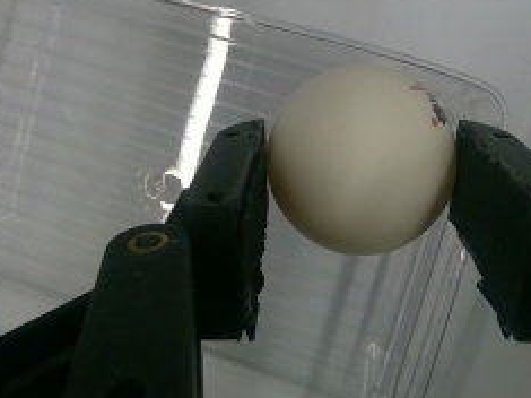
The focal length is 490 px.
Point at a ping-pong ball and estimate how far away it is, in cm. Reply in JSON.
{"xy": [360, 168], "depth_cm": 8.0}
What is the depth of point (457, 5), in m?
0.223
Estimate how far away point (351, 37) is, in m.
0.231
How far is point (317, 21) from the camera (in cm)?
23.3
